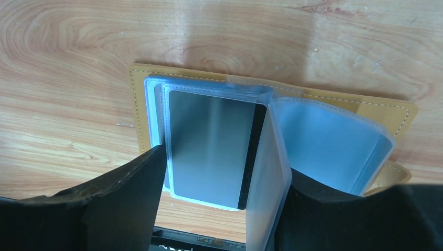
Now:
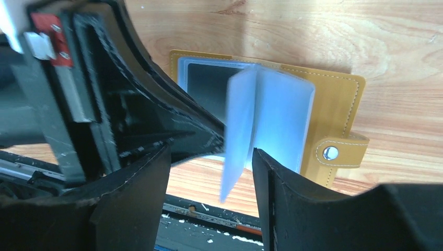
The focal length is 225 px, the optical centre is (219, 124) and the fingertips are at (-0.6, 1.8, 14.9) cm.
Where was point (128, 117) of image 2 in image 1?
out of view
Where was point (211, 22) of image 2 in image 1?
[286, 24]
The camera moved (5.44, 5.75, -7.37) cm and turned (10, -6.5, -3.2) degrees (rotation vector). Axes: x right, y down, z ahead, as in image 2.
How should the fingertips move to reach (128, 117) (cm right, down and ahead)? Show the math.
Same point in image 1: out of view, so can't triangulate
Depth ≈ 12.9 cm
Right of the camera = (x − centre x) × depth / focal length = (128 − 219) × 12.9 / 225 = -5.2 cm
Down from the camera = (y − centre y) × depth / focal length = (117 − 124) × 12.9 / 225 = -0.4 cm
From the fingertips = (right, down, depth) − fingertips = (-5.2, -0.4, 12.9) − (-0.6, 1.8, 14.9) = (-4.6, -2.2, -2.0) cm
Is that point where the fingertips would close? no
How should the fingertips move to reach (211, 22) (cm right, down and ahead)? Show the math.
Same point in image 1: (286, 24)
Lens distortion: small
Without the rotation = (286, 24) rotated by (-10, 6.5, 3.2) degrees = (314, 69)
Disparity in x = 314 − 211 = 103 px
Pixels from centre = 314 − 219 = 95 px
Depth = (focal length × move right − pixels from centre × move ahead) / disparity = (225 × 5.44 − 95 × (-7.37)) / 103 = (1224 − (-700.15)) / 103 = 1924.15 / 103 = 18.7 cm
Right of the camera = (x − centre x) × depth / focal length = (211 − 219) × 18.7 / 225 = -0.7 cm
Down from the camera = (y − centre y) × depth / focal length = (22 − 124) × 18.7 / 225 = -8.5 cm
From the fingertips = (right, down, depth) − fingertips = (-0.7, -8.5, 18.7) − (-0.6, 1.8, 14.9) = (-0.1, -10.3, 3.8) cm
Is that point where the fingertips would close? no
